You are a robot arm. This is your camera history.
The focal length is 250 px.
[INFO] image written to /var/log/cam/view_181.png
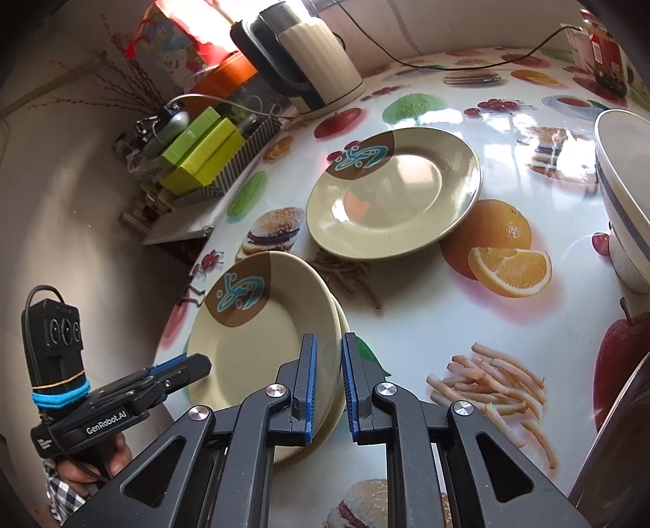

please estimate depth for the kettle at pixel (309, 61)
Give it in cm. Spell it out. twenty-nine centimetres
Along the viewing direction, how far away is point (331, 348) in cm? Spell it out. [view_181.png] twelve centimetres
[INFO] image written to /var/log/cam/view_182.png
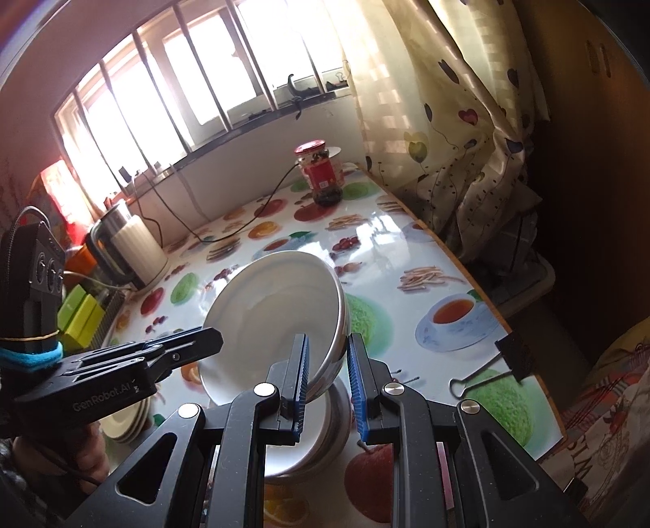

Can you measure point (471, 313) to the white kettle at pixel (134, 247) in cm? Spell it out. sixty-nine centimetres
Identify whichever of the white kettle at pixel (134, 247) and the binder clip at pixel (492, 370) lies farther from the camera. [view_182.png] the white kettle
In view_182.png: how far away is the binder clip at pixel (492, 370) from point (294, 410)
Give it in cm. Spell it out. twenty-one centimetres
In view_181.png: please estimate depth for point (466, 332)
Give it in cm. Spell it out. twelve centimetres
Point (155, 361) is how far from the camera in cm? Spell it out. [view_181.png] twenty-nine centimetres
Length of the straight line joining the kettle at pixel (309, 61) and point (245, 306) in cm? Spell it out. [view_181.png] thirty-nine centimetres
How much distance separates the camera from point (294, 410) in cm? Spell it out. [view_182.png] seven centimetres
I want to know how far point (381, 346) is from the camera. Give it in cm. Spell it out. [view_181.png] fourteen centimetres
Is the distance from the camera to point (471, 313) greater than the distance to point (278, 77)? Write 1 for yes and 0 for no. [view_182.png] 0
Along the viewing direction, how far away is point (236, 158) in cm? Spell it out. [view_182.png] sixty-two centimetres
